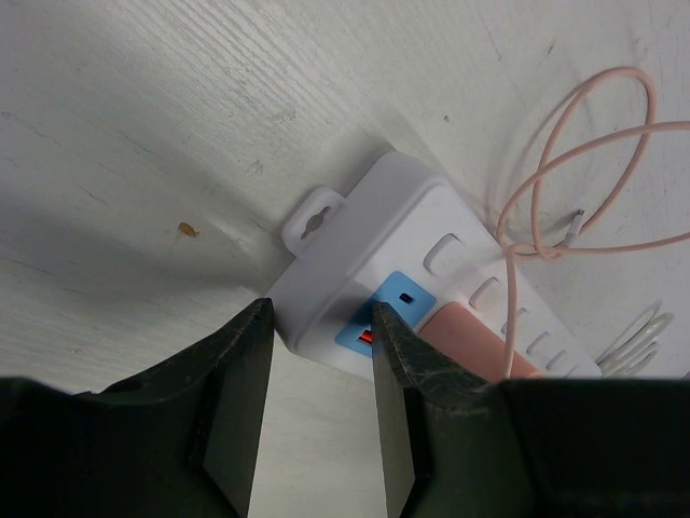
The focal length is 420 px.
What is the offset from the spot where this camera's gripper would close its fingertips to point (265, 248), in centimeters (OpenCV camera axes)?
(-2.0, -2.2, 0.2)

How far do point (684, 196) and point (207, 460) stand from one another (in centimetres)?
36.0

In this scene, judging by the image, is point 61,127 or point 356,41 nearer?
point 61,127

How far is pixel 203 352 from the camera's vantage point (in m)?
0.095

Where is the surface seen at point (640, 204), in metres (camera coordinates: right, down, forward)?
(0.198, -0.038, 0.273)

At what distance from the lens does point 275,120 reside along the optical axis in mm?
127

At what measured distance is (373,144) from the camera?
149 millimetres

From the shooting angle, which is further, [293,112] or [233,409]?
[293,112]

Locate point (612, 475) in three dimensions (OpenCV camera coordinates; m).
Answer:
(0.020, 0.015, 0.030)

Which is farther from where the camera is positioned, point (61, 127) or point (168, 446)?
point (61, 127)

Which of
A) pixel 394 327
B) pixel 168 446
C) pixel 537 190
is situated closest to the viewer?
pixel 168 446

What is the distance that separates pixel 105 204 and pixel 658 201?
0.327m

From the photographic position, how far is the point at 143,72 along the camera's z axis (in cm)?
10.5

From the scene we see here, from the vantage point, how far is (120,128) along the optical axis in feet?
0.357

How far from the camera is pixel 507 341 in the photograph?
0.506 ft

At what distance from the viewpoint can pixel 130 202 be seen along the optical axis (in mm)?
120

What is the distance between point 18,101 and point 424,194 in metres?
0.108

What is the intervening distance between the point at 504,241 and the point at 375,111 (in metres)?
0.108

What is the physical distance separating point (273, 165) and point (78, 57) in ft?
0.189

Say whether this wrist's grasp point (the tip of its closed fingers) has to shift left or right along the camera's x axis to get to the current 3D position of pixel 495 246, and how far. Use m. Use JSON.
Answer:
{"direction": "right", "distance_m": 0.067}

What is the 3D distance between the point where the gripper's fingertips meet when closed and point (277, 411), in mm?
84

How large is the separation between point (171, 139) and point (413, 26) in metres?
0.082

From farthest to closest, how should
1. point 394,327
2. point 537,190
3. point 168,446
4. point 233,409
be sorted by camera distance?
point 537,190, point 394,327, point 233,409, point 168,446

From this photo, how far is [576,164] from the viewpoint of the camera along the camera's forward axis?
215 mm

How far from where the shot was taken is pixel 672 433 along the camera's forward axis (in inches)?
1.24

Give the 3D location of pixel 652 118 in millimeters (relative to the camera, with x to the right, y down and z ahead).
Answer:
(168, -77, 222)

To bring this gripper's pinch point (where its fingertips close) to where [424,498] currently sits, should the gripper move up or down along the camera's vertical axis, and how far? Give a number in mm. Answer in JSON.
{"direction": "down", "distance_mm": 22}
